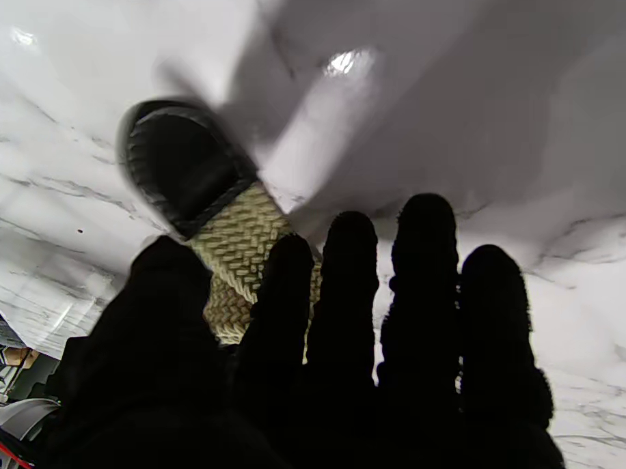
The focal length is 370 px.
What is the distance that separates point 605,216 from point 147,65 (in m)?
0.14

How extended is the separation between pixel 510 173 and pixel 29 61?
15.1 centimetres

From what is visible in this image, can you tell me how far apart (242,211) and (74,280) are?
0.750 ft

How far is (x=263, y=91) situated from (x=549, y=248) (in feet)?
0.33

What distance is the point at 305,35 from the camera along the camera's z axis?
8.9 cm

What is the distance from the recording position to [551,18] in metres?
0.07

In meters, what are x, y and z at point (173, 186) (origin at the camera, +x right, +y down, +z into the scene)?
(-0.054, -0.019, 0.147)

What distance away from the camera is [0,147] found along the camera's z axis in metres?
0.17

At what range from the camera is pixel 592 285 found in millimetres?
125

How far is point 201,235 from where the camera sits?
155 millimetres

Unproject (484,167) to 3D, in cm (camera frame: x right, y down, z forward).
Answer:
(4.7, -1.8, 10.2)

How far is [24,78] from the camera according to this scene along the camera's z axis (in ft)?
0.43

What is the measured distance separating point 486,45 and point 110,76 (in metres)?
0.11

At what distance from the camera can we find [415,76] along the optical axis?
0.09m

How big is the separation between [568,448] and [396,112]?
1.046ft

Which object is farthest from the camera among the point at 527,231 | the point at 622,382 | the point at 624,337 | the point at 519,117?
the point at 622,382

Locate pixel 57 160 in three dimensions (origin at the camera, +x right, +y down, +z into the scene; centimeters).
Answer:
(-11.1, -3.2, 16.6)

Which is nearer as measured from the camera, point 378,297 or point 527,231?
point 527,231

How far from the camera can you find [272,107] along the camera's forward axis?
0.11 meters

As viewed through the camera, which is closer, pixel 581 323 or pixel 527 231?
pixel 527 231

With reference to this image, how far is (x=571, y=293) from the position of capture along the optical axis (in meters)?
0.13

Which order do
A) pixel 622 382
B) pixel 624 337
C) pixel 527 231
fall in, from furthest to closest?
pixel 622 382, pixel 624 337, pixel 527 231
